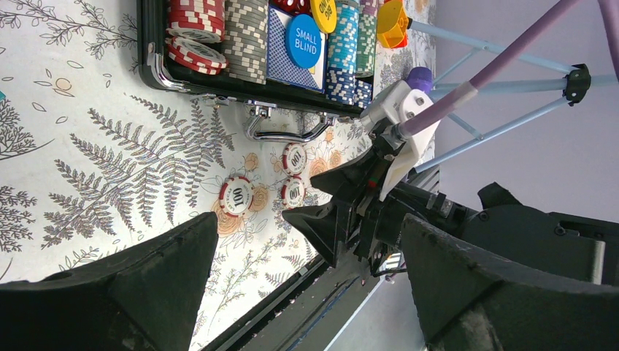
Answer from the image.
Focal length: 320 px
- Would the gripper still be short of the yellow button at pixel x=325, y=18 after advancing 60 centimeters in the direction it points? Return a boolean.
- False
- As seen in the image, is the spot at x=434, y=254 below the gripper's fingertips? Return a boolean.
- True.
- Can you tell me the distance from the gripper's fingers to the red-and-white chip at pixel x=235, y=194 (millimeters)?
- approx 167 millimeters
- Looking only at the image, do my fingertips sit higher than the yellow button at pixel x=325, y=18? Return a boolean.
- False.
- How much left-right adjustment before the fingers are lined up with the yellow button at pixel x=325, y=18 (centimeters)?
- Close to 1.7 centimeters to the right.
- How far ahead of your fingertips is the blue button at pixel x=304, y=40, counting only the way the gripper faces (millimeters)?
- About 221 millimeters, forward only.
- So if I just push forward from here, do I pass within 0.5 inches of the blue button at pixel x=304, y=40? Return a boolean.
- False
